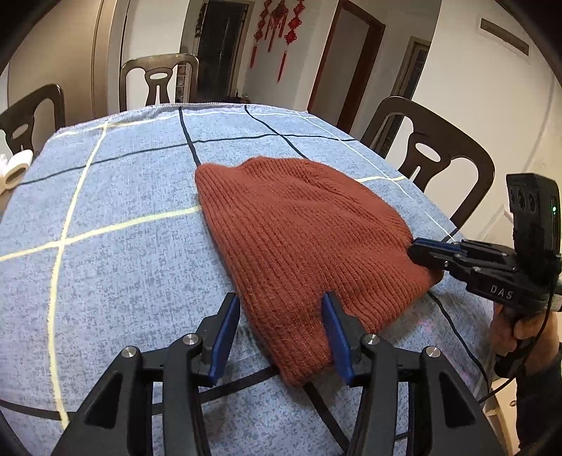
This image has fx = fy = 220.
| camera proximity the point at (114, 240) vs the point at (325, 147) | The point at (114, 240). |
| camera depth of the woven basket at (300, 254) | No woven basket visible. |
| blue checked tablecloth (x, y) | (116, 196) |
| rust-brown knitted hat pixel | (302, 225) |
